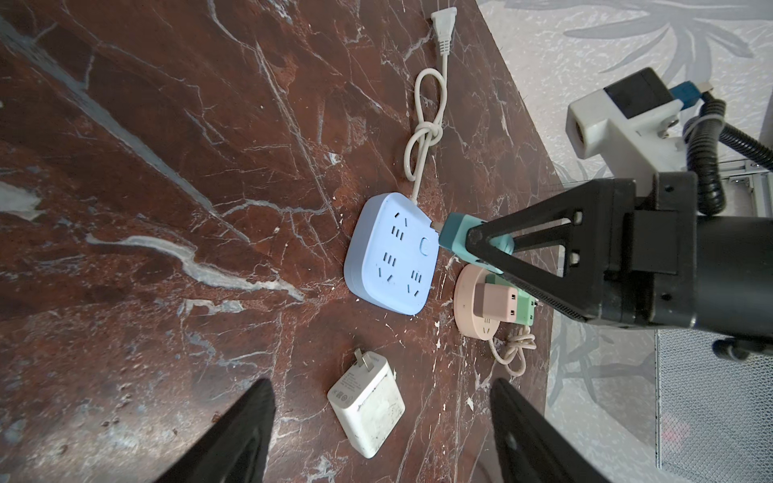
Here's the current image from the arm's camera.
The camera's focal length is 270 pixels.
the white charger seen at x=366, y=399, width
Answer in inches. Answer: 2.6
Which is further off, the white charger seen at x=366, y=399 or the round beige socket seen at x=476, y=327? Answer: round beige socket
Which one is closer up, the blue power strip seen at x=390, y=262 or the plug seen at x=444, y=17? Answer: blue power strip
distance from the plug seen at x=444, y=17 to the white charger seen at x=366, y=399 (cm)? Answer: 40.4
